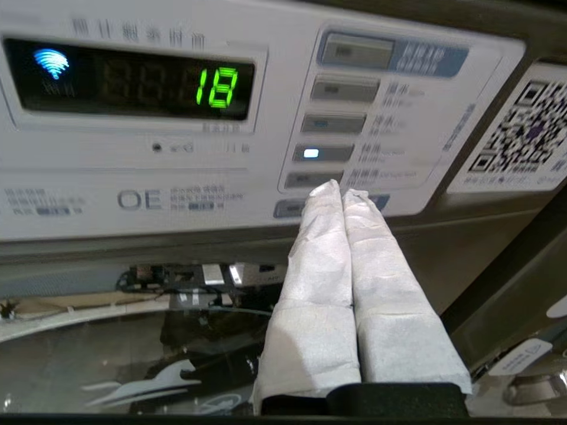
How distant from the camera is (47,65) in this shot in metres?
0.115

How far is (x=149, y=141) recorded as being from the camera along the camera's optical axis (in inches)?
5.59

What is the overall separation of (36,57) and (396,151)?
0.462 feet

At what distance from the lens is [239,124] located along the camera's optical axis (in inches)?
5.74

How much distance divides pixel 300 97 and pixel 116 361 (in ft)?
0.905

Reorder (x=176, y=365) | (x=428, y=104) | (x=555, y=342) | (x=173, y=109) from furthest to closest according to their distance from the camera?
(x=555, y=342), (x=176, y=365), (x=428, y=104), (x=173, y=109)

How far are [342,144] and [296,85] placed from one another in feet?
0.128

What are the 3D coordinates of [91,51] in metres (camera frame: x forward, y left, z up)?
(0.115, 0.055, 0.046)

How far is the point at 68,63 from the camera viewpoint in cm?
11.6

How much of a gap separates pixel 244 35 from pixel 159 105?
0.037 meters

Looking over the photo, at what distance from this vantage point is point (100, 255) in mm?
182

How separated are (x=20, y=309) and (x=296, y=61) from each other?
18.8 centimetres

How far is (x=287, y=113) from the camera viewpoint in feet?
0.484

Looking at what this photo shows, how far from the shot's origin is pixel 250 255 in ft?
0.712

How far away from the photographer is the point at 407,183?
20.2cm

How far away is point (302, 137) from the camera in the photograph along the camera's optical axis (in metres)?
0.158

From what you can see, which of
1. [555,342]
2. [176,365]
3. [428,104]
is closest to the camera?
[428,104]

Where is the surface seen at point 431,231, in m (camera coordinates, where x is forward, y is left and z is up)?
(0.258, -0.101, -0.013)

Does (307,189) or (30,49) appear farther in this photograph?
(307,189)

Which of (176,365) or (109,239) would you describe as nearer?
(109,239)

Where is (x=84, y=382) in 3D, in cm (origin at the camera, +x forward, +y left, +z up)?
(32.3, 16.2, -14.0)

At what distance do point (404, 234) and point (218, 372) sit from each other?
0.243 meters

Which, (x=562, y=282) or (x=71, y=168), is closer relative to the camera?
(x=71, y=168)
